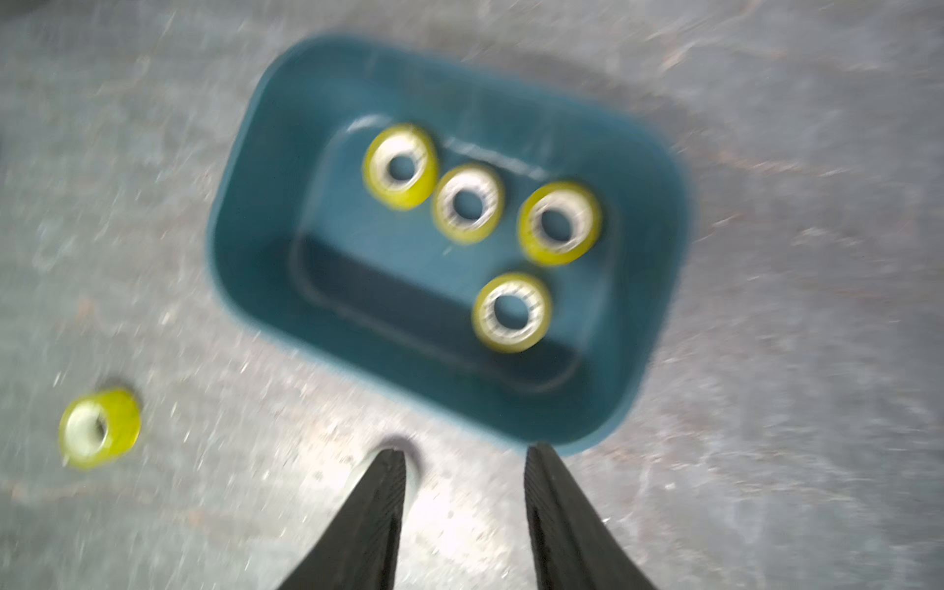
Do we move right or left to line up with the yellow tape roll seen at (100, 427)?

left

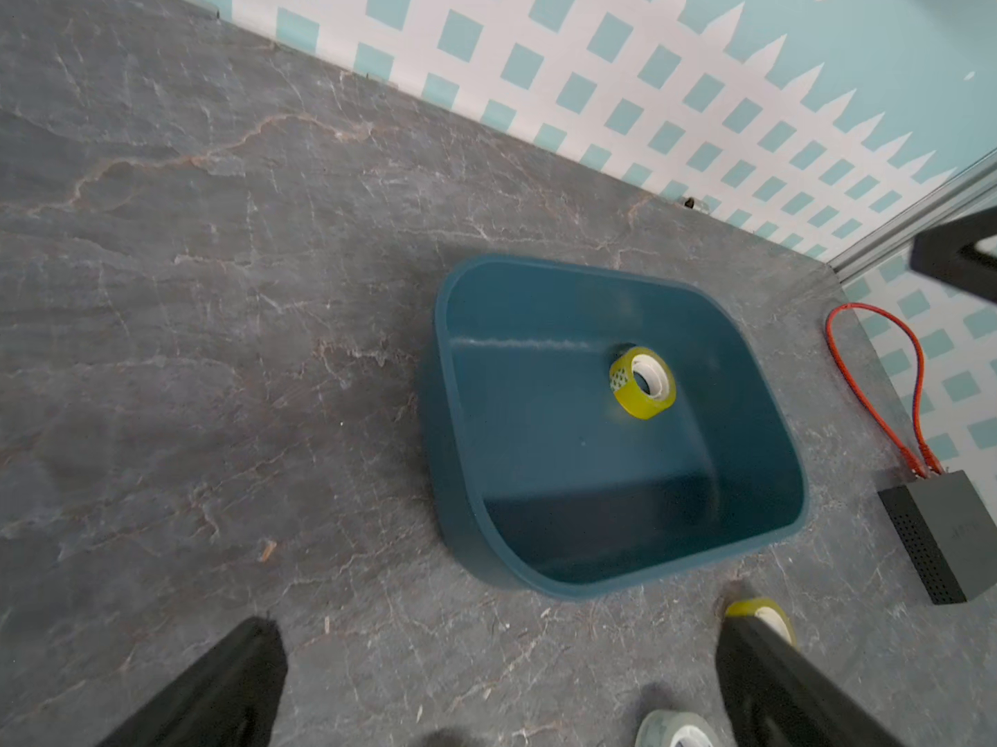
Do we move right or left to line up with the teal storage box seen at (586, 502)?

right

